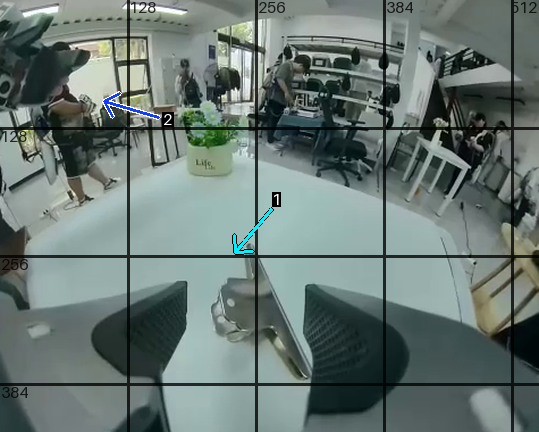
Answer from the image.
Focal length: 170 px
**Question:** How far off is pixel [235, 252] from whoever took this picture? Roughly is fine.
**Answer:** Pixel [235, 252] sits about 25 cm away.

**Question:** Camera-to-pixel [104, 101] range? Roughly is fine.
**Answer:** Its depth is about 229 cm.

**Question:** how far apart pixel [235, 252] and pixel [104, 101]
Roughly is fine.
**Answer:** Looks like 485 cm.

